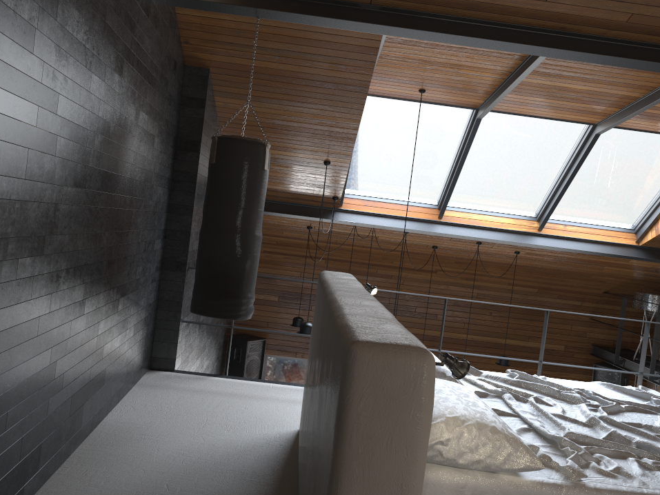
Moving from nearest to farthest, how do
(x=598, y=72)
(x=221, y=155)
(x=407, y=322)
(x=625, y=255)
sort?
(x=221, y=155)
(x=598, y=72)
(x=625, y=255)
(x=407, y=322)

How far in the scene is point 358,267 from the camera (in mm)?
9789

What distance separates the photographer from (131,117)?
371 cm

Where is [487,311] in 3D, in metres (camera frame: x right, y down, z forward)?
(2.60, 1.07, 10.14)

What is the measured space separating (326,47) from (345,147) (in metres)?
1.59

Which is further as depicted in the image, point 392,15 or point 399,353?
point 392,15

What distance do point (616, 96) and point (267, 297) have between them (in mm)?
6008

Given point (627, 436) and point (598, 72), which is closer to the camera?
point (627, 436)

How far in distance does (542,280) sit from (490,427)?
26.2ft

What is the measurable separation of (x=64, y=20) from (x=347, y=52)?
2.72 meters

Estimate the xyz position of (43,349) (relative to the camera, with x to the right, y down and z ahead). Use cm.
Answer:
(-128, 46, 273)

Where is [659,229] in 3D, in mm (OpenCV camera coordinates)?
(4060, -217, 7572)

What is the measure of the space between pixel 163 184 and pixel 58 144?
2.29 m

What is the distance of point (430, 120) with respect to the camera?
6.91 meters

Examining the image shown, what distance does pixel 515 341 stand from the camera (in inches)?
401

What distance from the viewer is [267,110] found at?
576 cm

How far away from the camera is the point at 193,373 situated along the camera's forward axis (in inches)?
210

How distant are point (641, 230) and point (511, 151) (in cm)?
222

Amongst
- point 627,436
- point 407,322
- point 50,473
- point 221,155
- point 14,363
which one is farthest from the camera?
point 407,322

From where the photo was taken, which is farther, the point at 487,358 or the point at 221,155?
the point at 487,358

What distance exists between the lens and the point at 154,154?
14.6 feet

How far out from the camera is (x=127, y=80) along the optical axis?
3.52 meters

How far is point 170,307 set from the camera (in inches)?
208
